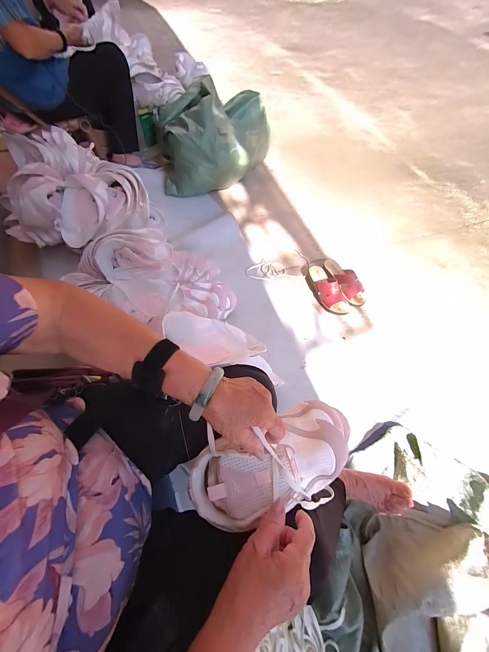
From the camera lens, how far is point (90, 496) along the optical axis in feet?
0.864

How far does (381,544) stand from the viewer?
59.2 centimetres

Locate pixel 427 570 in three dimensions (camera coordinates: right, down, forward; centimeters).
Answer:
(37.1, 49.7, 51.9)

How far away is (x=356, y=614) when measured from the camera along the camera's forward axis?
1.677ft

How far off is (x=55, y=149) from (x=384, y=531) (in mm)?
1503

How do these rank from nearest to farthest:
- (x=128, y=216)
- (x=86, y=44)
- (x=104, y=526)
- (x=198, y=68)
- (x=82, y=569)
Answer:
(x=82, y=569), (x=104, y=526), (x=128, y=216), (x=86, y=44), (x=198, y=68)

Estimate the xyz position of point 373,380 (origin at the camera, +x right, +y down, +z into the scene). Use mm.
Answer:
(423, 179, 840)

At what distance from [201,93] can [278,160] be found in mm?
462

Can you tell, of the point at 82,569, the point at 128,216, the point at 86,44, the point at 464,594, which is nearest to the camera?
the point at 82,569

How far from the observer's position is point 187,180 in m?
1.119

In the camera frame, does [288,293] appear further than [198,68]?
No

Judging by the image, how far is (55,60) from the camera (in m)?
0.923

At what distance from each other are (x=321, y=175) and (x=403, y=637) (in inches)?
62.75

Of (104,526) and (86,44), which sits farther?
(86,44)

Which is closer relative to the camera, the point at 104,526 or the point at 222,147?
the point at 104,526

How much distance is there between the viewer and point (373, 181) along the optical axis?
1309 mm

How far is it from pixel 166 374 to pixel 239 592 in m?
0.211

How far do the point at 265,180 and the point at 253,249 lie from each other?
1.544 ft

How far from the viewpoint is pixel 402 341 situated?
89.7 centimetres

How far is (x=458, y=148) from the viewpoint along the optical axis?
157.6 cm

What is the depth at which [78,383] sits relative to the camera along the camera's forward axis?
0.374m

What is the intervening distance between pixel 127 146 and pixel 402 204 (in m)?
1.360

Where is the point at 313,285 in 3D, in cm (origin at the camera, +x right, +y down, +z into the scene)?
(26.3, -15.7, 97.7)
